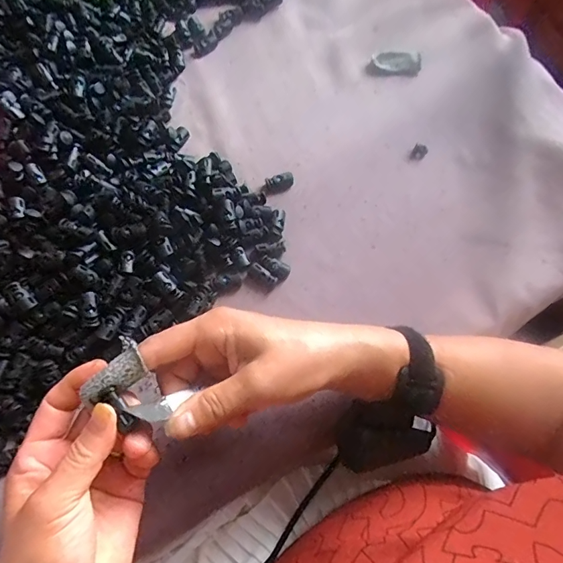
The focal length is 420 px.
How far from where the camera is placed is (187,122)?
1.438 feet

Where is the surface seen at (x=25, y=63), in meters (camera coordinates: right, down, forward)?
(-0.238, -0.203, 0.391)

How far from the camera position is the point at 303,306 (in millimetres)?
371

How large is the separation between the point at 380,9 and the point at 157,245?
0.419 metres

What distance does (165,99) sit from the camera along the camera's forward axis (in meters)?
0.443

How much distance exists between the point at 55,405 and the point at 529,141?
0.482 meters

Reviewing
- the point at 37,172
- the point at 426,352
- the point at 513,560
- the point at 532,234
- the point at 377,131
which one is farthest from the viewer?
the point at 377,131

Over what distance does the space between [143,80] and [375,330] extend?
35.0 centimetres

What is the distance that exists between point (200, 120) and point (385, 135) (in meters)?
0.197

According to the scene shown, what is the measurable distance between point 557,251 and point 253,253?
0.287 m

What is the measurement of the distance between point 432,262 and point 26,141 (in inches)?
14.62

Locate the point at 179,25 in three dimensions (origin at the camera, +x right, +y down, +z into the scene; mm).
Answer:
(-116, -291, 477)

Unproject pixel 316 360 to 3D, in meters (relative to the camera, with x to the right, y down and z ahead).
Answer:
(0.021, 0.048, 0.255)

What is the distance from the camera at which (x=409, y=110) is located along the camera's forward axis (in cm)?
45.1

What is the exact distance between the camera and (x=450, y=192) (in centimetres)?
41.2

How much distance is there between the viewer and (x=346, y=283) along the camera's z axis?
0.381 meters

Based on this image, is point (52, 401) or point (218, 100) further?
point (218, 100)

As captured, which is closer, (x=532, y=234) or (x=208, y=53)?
(x=532, y=234)

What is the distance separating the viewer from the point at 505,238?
15.72 inches

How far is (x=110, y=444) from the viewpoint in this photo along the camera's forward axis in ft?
0.764

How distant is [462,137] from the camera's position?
434 millimetres

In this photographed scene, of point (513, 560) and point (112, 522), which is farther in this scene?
point (112, 522)

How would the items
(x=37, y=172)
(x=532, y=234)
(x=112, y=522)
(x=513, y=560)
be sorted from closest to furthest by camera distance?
1. (x=513, y=560)
2. (x=112, y=522)
3. (x=37, y=172)
4. (x=532, y=234)
